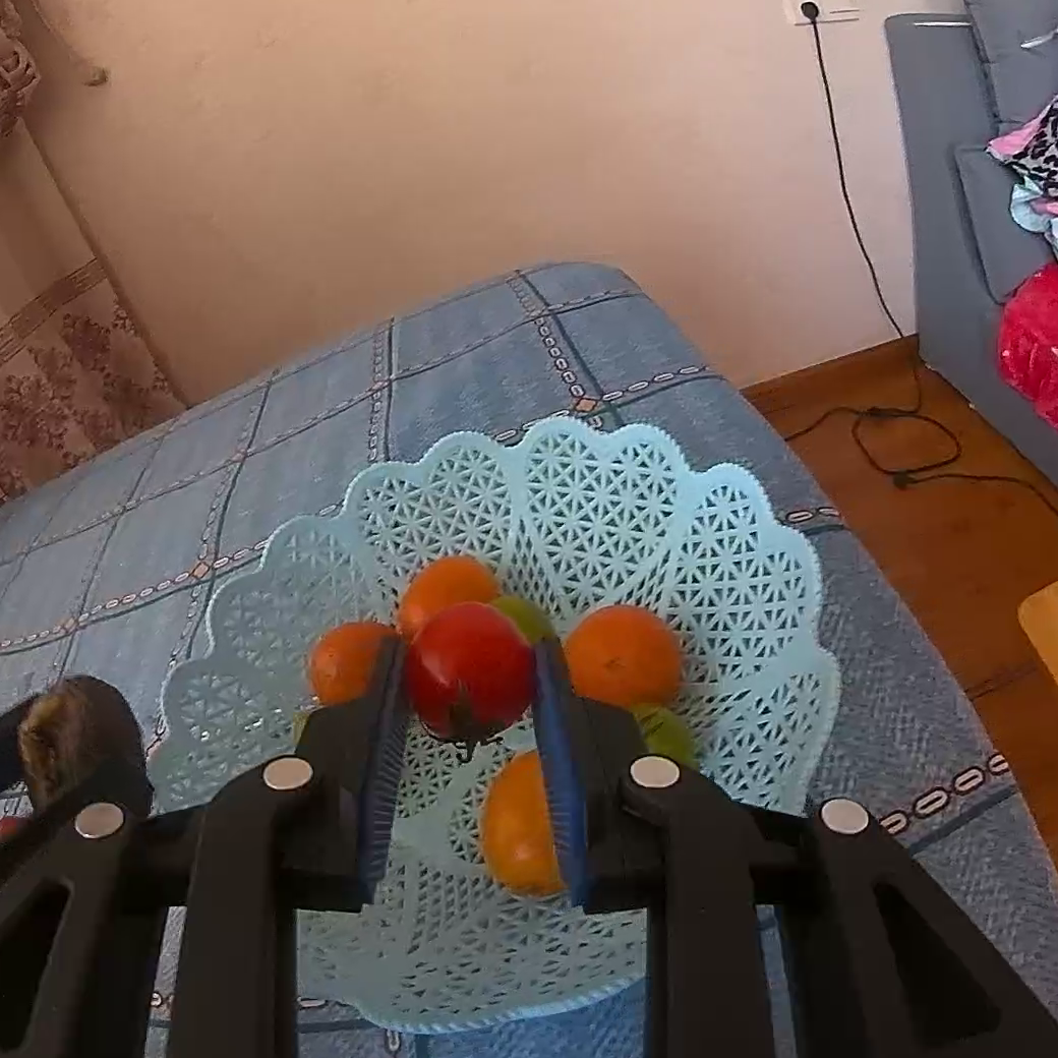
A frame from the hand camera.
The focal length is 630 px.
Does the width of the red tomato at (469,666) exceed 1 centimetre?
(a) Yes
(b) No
(a) Yes
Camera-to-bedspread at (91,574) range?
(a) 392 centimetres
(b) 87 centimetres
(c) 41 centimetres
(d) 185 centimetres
(c) 41 centimetres
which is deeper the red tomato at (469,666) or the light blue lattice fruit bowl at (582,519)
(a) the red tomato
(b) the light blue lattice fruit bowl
(b) the light blue lattice fruit bowl
